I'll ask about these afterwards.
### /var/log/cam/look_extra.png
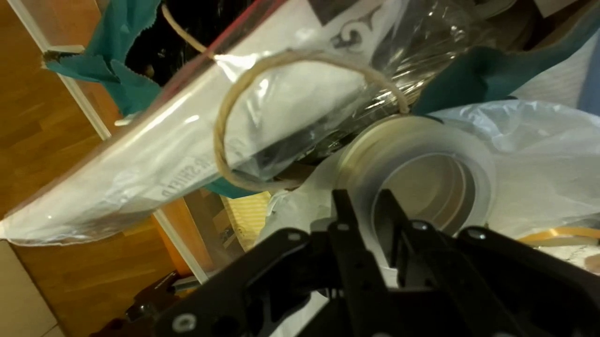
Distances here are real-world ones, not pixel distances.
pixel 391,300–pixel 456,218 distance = 0.12 metres
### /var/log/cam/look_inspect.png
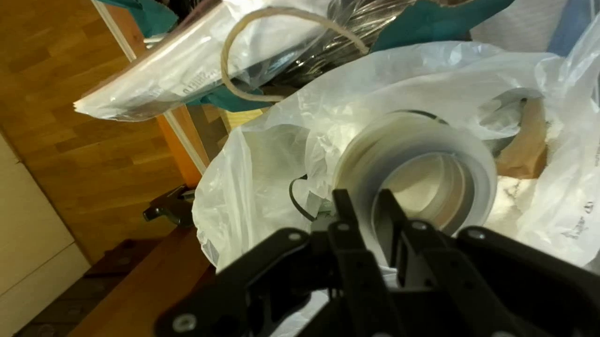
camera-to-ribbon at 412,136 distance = 0.16 metres
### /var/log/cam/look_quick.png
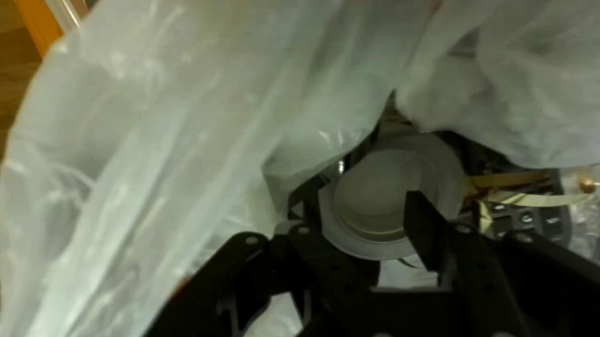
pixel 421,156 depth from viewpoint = 0.18 metres
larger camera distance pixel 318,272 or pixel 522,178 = pixel 522,178
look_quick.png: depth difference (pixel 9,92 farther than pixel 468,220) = 1.14 metres
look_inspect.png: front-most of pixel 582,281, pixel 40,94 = pixel 582,281
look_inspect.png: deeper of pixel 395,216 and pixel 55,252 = pixel 55,252
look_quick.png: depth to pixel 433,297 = 0.09 metres
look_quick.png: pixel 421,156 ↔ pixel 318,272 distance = 0.10 metres
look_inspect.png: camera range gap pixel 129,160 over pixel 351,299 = 1.73 metres
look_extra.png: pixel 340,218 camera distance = 0.14 metres
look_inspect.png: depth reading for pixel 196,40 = 0.18 metres
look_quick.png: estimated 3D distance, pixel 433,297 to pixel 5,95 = 1.76 metres
